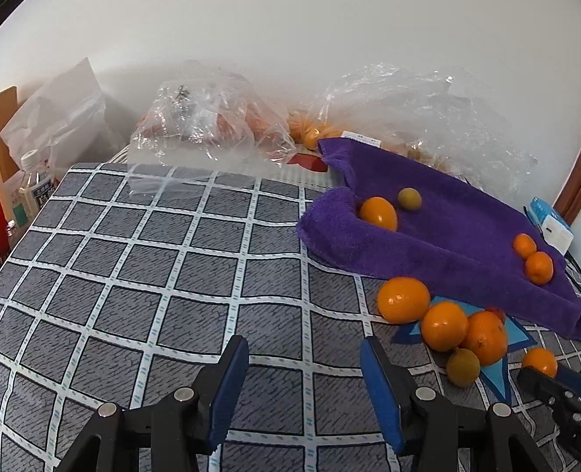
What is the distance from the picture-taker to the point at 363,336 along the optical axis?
0.150 meters

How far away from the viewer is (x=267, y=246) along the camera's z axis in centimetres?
19.3

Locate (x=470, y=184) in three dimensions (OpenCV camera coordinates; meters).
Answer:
(0.279, -0.091, 0.354)

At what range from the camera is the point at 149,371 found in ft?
0.358

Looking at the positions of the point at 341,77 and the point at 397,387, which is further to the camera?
the point at 341,77

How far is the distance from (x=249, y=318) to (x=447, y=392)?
0.128m

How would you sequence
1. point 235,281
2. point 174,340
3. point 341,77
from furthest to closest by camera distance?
point 341,77
point 235,281
point 174,340

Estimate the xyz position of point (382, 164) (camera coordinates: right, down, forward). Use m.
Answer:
(0.118, -0.095, 0.329)

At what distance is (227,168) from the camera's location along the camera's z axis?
10.10 inches

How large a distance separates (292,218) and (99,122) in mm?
388

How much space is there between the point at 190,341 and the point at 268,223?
0.114 metres

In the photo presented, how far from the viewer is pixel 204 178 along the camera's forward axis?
0.239 metres

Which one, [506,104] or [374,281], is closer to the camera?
[374,281]

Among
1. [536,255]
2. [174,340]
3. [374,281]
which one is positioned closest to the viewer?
[174,340]

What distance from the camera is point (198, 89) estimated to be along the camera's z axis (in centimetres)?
29.0

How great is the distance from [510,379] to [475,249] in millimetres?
157

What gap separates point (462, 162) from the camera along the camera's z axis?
1.208ft

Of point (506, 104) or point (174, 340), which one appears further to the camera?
point (506, 104)

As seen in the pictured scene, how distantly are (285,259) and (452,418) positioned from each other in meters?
0.143

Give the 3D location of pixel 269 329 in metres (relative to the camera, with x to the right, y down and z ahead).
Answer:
(-0.012, 0.050, 0.141)

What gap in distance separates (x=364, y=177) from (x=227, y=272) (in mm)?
209

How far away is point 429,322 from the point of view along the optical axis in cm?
14.7

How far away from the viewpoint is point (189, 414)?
0.061 meters
